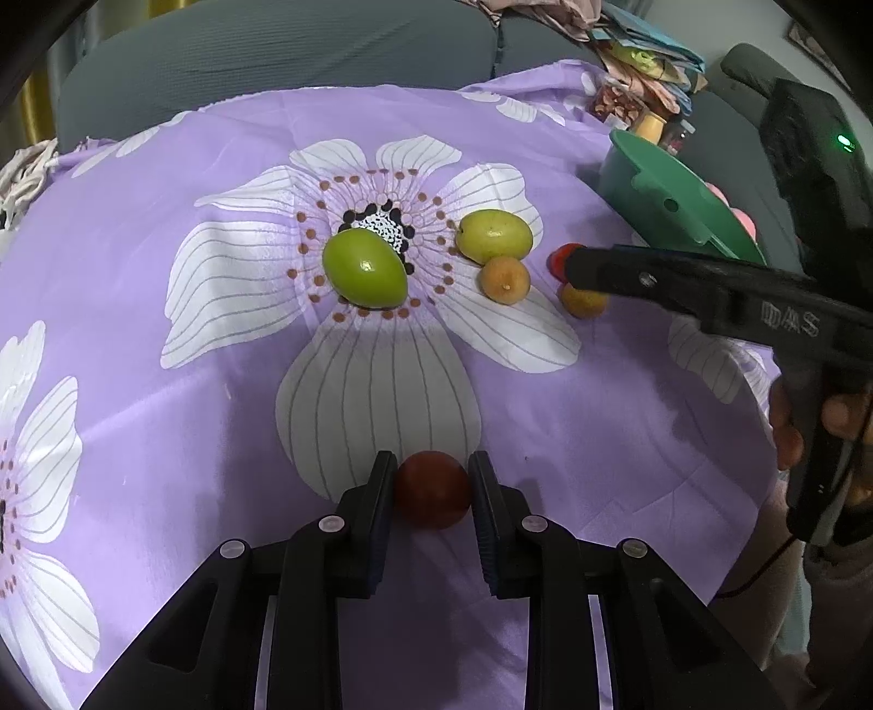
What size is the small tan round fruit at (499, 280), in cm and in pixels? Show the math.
Physical span ≈ 2.7 cm
Opposite edges: (479, 280), (530, 280)
Apparent span = 530 − 479 = 51 px
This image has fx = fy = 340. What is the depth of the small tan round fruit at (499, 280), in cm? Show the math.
Depth = focal length × physical span / apparent span = 340 × 2.7 / 51 = 18.0 cm
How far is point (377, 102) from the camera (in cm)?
29.4
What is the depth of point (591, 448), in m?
0.144
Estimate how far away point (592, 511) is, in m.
0.126
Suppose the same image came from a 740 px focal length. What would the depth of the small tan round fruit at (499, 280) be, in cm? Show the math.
Depth = focal length × physical span / apparent span = 740 × 2.7 / 51 = 39.2 cm
